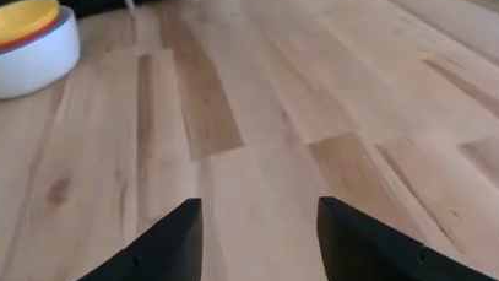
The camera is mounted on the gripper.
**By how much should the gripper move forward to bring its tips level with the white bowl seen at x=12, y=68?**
0.345 m

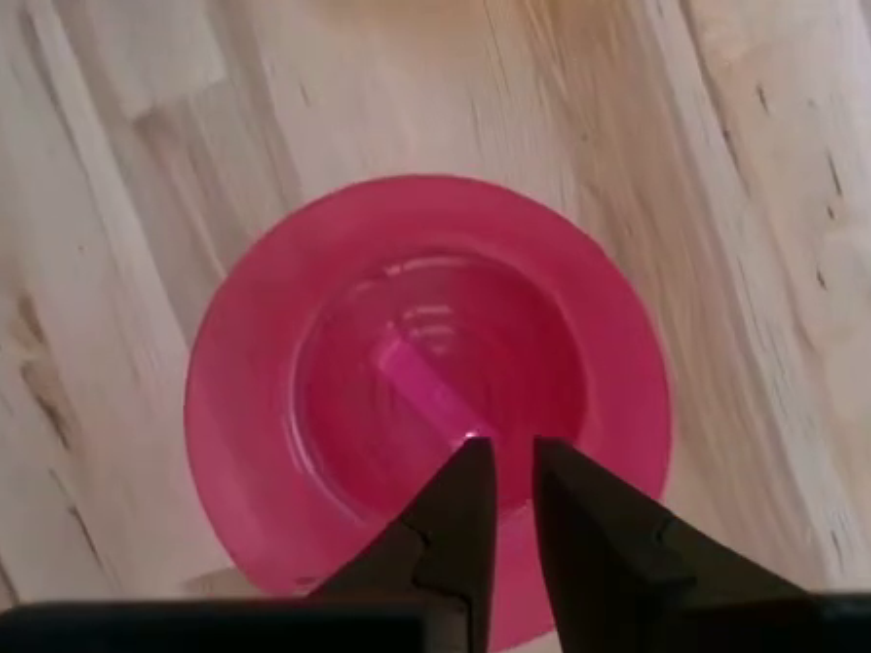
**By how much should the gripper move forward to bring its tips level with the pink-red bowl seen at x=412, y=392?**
0.089 m

